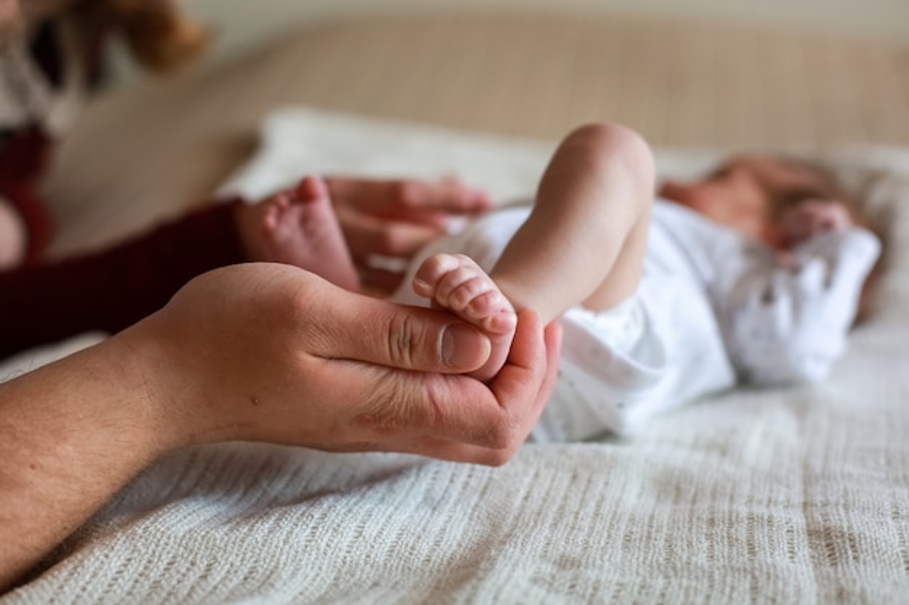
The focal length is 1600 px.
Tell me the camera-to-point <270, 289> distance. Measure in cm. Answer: Roughly 63.0 centimetres
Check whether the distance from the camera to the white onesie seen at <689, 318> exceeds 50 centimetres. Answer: Yes
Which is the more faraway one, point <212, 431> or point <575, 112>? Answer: Point <575, 112>
